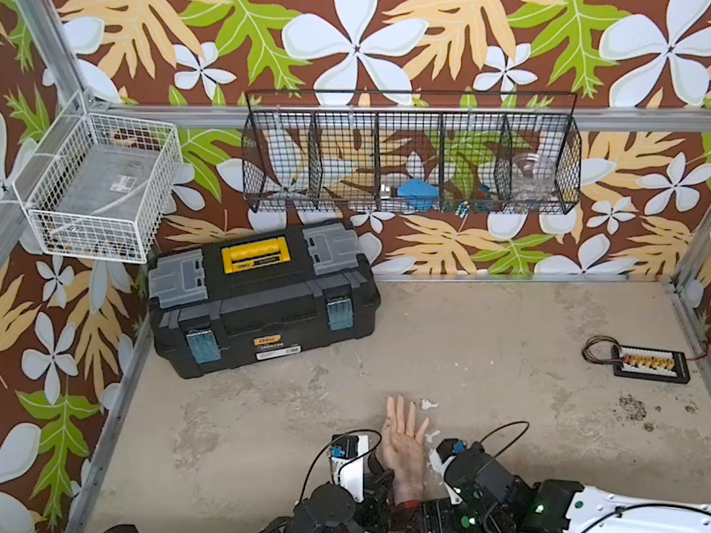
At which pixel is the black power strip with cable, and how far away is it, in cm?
(651, 364), 107.0 cm
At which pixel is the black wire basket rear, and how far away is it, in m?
(347, 152), 0.992 m
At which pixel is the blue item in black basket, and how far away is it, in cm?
(420, 195), 95.8 cm
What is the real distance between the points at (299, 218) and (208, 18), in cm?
40.1
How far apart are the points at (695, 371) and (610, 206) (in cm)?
37.4
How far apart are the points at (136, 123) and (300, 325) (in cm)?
44.0
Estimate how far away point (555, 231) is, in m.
1.172
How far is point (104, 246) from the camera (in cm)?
80.4
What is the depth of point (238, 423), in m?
1.008
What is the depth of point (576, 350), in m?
1.112
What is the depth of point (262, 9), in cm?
82.0
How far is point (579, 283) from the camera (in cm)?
124.3
